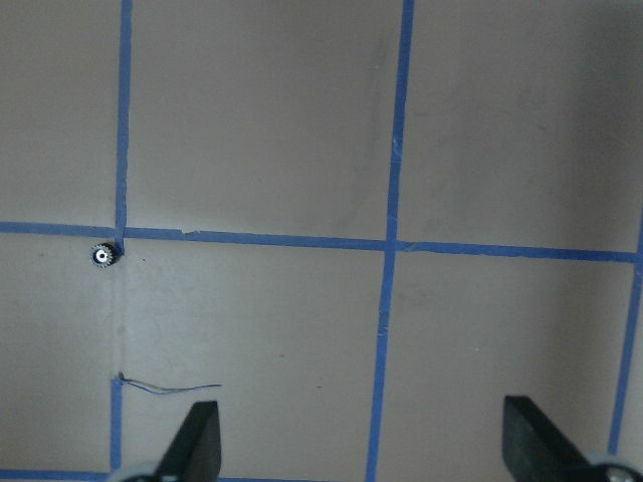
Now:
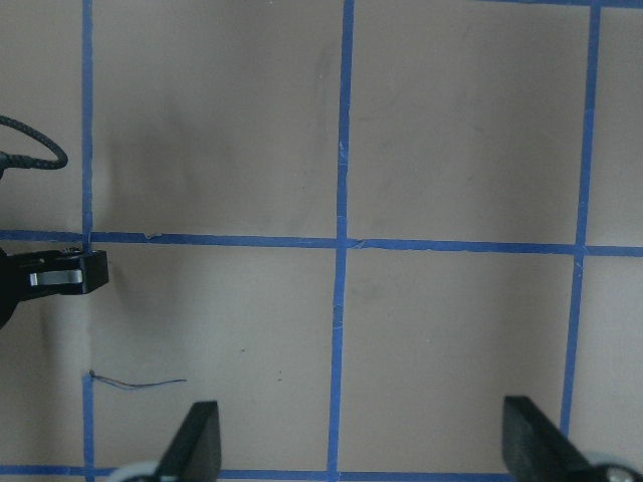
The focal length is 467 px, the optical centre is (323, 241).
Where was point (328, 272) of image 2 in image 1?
[374, 276]
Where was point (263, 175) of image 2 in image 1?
[310, 171]
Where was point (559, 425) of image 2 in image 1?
[608, 440]
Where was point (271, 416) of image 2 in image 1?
[310, 425]
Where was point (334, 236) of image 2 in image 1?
[383, 238]
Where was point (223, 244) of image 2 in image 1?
[265, 243]
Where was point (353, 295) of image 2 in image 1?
[400, 301]
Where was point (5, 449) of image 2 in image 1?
[28, 453]
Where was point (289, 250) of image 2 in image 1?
[335, 252]
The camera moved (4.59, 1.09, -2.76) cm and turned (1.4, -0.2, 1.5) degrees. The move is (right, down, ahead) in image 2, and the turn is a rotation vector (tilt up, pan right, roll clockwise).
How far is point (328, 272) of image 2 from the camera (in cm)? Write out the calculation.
In image 1: (374, 276)
Lens distortion: small
Corrected for the turn = (374, 276) rotated by (-1.4, 0.2, -1.5) degrees = (377, 286)
Shift in x = 377 - 328 = 49 px
Pixels from centre = 377 - 323 = 54 px
Depth = (focal length * move right - pixels from centre * move ahead) / shift = (467 * 4.59 - 54 * (-2.76)) / 49 = (2143.53 - (-149.04)) / 49 = 2292.57 / 49 = 46.8 cm
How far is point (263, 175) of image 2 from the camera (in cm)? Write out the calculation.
In image 1: (310, 171)
Lens distortion: small
Corrected for the turn = (310, 171) rotated by (-1.4, 0.2, -1.5) degrees = (310, 183)
Shift in x = 310 - 263 = 47 px
Pixels from centre = 310 - 323 = -13 px
Depth = (focal length * move right - pixels from centre * move ahead) / shift = (467 * 4.59 - (-13) * (-2.76)) / 47 = (2143.53 - 35.88) / 47 = 2107.65 / 47 = 44.8 cm
